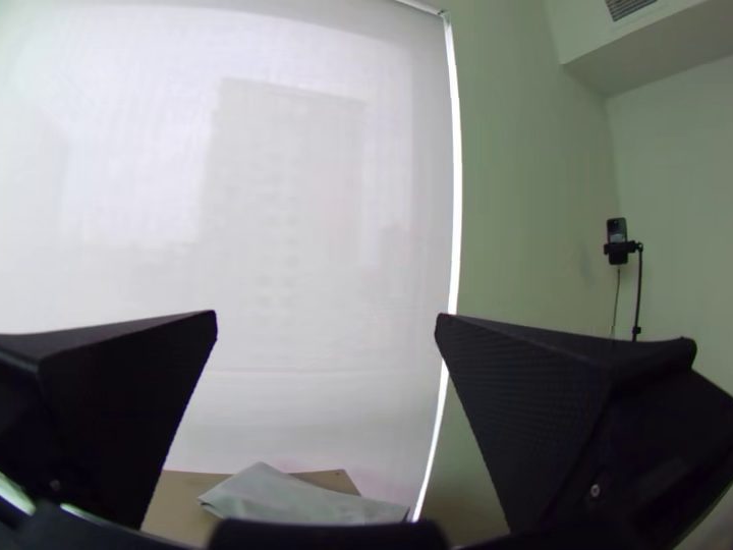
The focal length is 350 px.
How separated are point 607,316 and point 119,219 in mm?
1624

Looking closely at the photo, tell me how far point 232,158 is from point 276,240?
0.19 meters

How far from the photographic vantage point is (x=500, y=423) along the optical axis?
0.07m

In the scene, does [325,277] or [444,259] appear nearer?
[325,277]

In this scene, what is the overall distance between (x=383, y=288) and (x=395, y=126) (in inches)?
14.78

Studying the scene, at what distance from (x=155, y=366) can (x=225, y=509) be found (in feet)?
1.95

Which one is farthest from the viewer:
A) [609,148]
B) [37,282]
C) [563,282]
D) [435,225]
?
[609,148]

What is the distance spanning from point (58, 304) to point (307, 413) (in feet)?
1.86

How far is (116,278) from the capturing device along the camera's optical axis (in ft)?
1.77

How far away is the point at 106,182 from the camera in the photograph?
517 mm

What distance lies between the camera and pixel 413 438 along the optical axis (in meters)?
0.82

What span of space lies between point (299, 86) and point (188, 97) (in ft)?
0.79

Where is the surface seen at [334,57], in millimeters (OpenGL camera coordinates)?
(-64, 502, -697)

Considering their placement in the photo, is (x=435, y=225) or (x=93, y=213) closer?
(x=93, y=213)

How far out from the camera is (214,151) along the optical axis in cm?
60.4

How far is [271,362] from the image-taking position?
67.2 centimetres

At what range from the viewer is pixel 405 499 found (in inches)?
32.38

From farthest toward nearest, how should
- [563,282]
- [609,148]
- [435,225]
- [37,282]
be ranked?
[609,148], [563,282], [435,225], [37,282]

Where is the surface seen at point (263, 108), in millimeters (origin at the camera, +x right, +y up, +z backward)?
(-209, 341, -638)

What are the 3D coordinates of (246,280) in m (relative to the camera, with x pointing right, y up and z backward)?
(-0.228, -0.014, -0.646)

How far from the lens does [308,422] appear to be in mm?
708

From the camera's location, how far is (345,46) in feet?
2.32

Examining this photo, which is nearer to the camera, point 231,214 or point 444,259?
point 231,214
